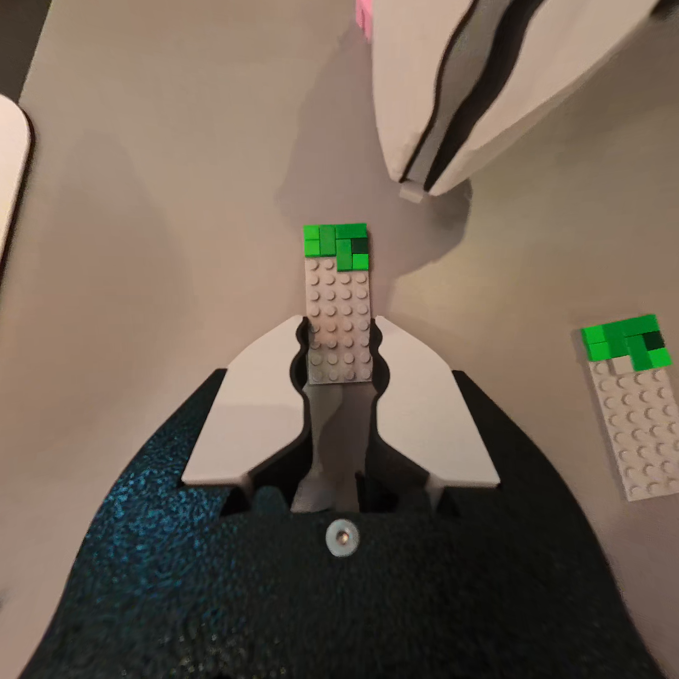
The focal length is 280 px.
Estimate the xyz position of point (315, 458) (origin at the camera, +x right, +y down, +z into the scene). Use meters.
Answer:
(-0.012, 0.060, 0.144)

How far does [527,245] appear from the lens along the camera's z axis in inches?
5.70

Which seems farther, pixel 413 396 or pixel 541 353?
pixel 541 353

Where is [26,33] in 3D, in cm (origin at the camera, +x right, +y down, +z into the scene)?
(-19.1, -18.7, 17.4)

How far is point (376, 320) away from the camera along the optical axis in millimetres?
122

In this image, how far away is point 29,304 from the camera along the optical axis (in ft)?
0.53

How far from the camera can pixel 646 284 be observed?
5.48 inches

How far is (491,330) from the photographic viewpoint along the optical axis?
0.14 meters

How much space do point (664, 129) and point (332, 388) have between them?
213mm

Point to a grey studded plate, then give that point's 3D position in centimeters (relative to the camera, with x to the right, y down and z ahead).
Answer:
[338, 320], at (0.0, -1.0, 14.5)

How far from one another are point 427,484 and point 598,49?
10.8cm

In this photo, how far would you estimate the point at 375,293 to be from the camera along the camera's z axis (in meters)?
0.15

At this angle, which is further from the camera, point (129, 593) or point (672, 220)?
point (672, 220)

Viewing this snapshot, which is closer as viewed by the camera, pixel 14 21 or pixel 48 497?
pixel 48 497

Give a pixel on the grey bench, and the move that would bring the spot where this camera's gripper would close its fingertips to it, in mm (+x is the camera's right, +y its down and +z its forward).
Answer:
[165, 219], offset (-97, -58, 15)

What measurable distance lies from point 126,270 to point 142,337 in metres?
0.04

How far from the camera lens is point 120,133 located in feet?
0.54

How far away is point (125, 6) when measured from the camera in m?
0.17

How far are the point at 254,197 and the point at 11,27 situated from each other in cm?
19.2
